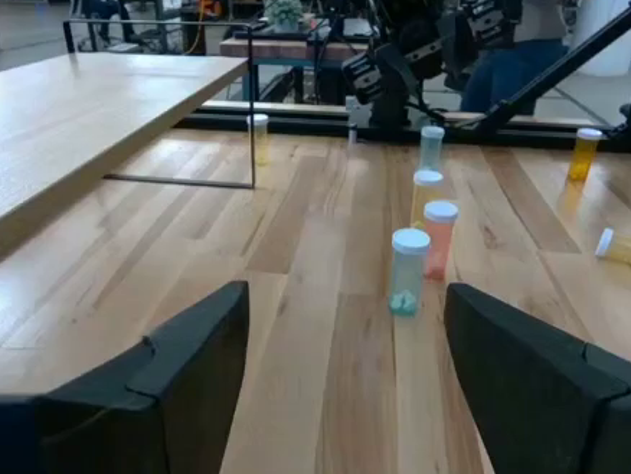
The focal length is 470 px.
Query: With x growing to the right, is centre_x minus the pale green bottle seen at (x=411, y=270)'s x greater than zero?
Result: no
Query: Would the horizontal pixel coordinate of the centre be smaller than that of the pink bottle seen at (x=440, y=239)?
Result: yes
